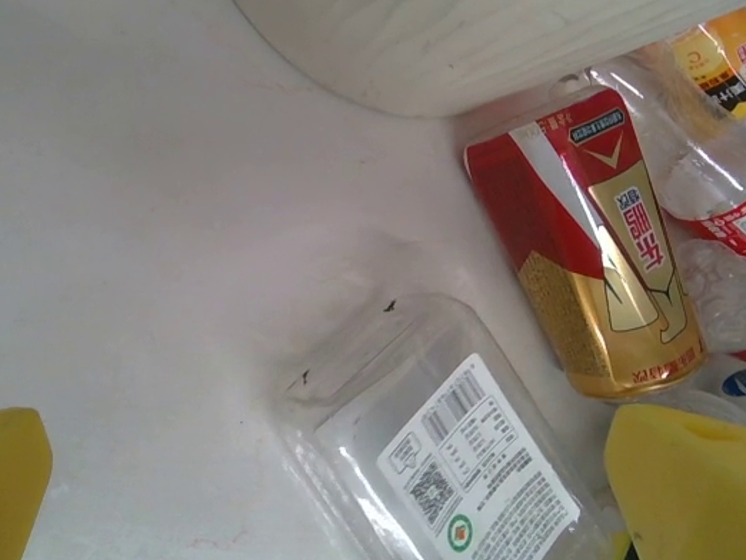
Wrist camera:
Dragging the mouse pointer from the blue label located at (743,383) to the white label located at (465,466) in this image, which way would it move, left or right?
Left.

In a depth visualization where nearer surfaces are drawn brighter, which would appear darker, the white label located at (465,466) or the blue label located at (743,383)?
The blue label.

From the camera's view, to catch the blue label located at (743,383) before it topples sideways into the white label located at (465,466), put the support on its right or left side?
Left.

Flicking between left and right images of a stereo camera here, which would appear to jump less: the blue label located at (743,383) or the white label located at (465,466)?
The blue label.

